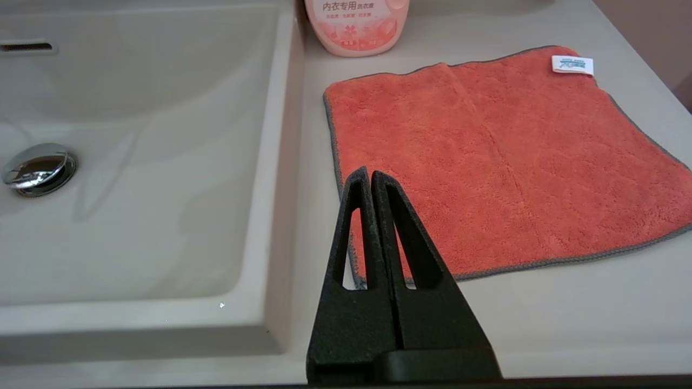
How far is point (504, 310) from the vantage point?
233 mm

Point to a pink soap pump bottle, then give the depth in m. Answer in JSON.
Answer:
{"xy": [357, 24], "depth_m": 0.339}

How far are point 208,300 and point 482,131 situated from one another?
25.4 cm

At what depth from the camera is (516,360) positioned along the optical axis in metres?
0.216

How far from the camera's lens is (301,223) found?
0.899 feet

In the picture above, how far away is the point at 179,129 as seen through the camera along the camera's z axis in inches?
15.05

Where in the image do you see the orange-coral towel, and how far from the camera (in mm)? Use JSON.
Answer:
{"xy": [497, 162], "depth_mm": 290}

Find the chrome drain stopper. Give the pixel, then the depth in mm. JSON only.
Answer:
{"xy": [38, 168], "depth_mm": 363}

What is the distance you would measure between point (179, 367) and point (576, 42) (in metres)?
0.477

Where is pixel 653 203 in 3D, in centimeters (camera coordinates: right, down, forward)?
(23.3, 0.6, 26.5)

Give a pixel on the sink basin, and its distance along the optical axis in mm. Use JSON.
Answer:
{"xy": [135, 216], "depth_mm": 327}

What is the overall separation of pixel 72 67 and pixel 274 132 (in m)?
0.308

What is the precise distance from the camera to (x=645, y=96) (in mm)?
332

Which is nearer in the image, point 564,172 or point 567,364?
point 567,364

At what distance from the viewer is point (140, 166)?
1.194ft

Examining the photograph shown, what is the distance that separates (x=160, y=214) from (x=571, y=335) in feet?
1.123

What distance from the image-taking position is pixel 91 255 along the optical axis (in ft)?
1.014

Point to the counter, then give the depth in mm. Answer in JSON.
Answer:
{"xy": [567, 308], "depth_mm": 231}

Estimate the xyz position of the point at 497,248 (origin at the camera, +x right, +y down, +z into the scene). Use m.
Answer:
(0.108, 0.038, 0.253)

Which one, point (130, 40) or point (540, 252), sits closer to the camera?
point (540, 252)

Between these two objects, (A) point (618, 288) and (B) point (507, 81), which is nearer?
(A) point (618, 288)

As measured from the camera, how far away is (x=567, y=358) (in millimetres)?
215
